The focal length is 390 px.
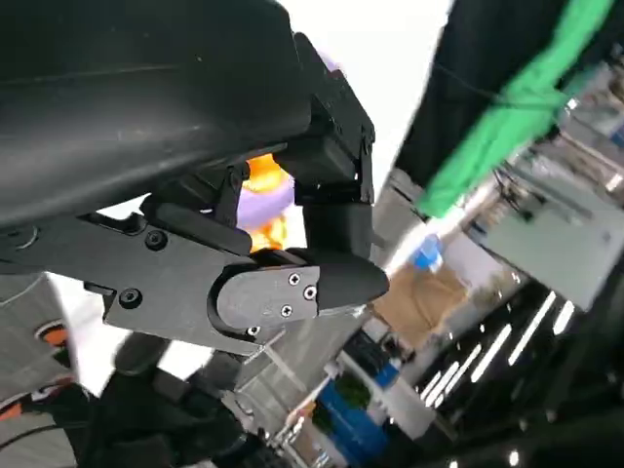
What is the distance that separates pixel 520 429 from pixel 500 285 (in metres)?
2.39

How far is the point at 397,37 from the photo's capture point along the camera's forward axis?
0.44 meters

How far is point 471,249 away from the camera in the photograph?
585.0cm

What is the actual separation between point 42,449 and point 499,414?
4.29 m

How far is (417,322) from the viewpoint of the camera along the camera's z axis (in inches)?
51.87

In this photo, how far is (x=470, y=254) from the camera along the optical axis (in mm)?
5812

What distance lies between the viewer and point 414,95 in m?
0.59

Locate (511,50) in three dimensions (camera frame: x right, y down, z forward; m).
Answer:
(0.334, -0.321, 0.655)

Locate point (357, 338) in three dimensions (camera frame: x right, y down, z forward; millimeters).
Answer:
(559, 1444, 5357)

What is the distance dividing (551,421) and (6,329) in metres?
4.08

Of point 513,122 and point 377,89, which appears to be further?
point 513,122

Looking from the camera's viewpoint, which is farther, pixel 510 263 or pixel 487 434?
pixel 487 434

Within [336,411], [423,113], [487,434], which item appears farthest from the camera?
[336,411]

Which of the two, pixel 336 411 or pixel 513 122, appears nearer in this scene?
pixel 513 122

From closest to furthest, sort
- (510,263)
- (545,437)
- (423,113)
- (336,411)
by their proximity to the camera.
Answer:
(423,113) → (510,263) → (545,437) → (336,411)

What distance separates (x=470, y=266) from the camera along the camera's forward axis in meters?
5.75

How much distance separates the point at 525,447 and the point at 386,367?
1.98 metres

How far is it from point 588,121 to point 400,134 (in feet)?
21.36

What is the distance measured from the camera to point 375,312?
1.38 m

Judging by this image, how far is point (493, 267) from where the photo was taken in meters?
5.67

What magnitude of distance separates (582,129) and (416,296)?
5.85 m

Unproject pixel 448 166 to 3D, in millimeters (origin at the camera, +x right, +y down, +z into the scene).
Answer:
(287, -153, 843)

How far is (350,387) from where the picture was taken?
507.5 cm
